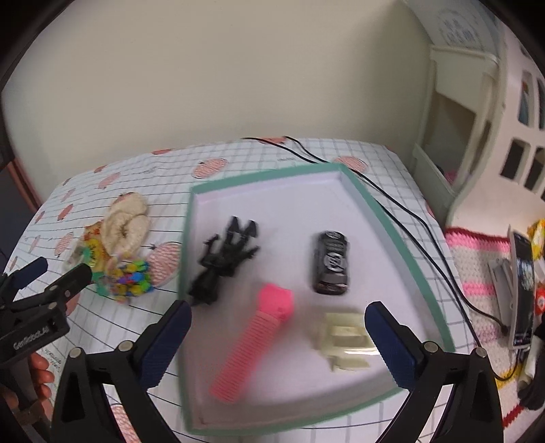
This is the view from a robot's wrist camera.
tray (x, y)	[371, 201]
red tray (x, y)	not visible
